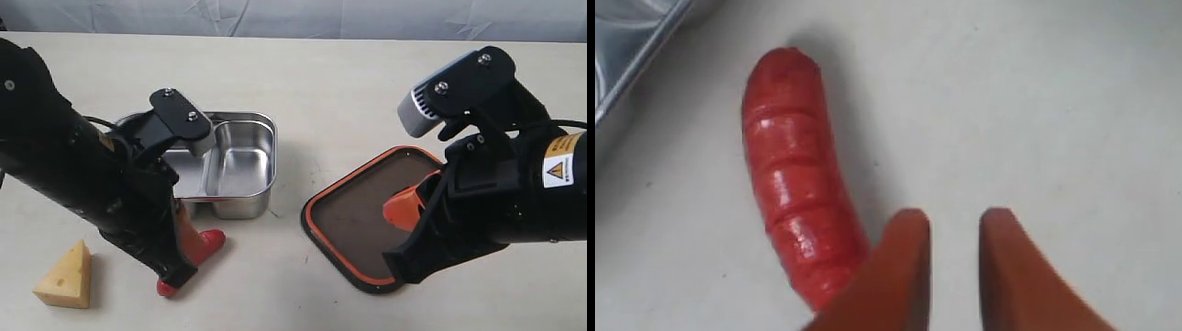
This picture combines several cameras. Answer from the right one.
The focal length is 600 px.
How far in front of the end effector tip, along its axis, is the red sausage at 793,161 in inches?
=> ~2.6 inches
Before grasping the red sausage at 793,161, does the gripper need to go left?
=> yes
